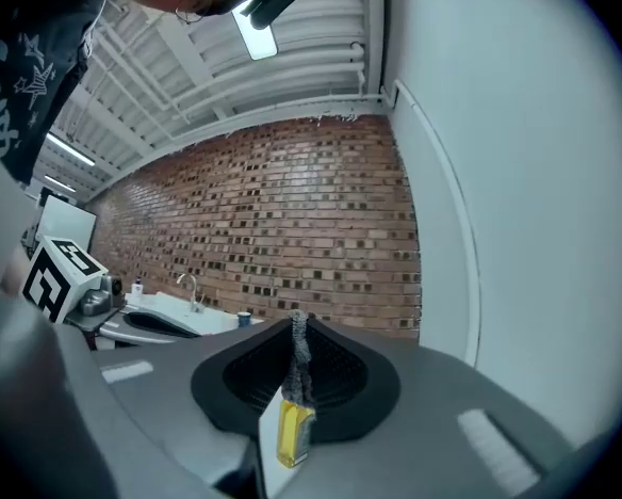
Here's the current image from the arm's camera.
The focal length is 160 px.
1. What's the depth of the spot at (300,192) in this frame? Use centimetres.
Approximately 96.7 centimetres
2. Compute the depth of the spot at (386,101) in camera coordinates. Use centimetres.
Approximately 94.5 centimetres
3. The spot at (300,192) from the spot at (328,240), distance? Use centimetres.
Approximately 35.8 centimetres
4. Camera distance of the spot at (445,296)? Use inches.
Approximately 20.9 inches
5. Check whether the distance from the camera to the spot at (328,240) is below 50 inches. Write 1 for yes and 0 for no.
1
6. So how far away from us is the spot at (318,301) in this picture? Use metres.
Approximately 0.819 metres
